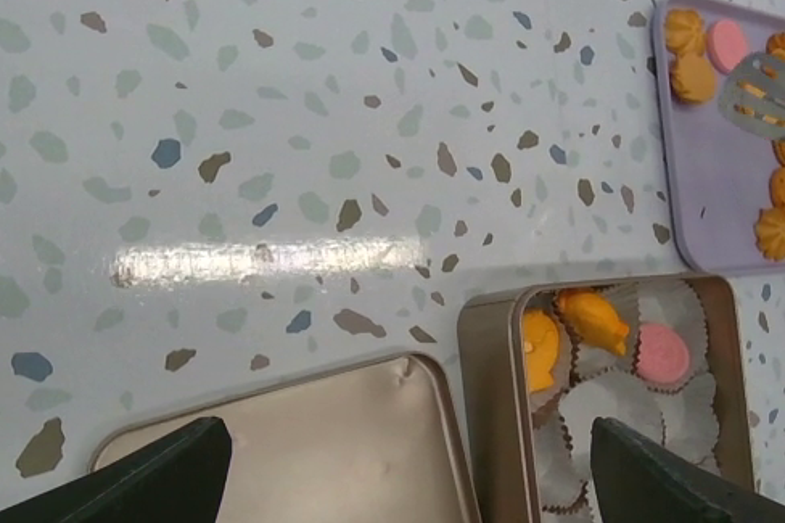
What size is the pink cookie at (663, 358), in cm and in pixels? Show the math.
True size: about 4.1 cm
Opposite edges: (661, 385), (667, 328)
Apparent size = sqrt((667 - 661)^2 + (385 - 328)^2) = 57 px
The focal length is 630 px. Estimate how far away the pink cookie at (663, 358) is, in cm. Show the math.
Depth = focal length * true size / apparent size = 630 * 4.1 / 57 = 45.3 cm
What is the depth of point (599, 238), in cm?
43.6
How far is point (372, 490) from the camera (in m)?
0.339
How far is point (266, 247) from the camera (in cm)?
32.0
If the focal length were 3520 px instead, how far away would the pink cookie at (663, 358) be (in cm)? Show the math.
Depth = focal length * true size / apparent size = 3520 * 4.1 / 57 = 253.2 cm
